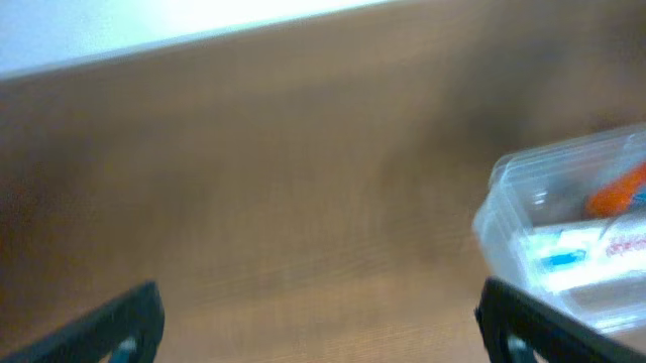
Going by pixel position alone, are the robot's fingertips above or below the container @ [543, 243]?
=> below
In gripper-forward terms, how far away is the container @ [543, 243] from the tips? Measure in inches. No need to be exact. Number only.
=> 7
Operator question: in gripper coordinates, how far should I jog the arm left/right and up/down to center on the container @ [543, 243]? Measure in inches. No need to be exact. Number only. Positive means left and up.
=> [-8, -5]
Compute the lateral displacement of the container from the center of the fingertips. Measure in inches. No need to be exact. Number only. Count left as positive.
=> -8
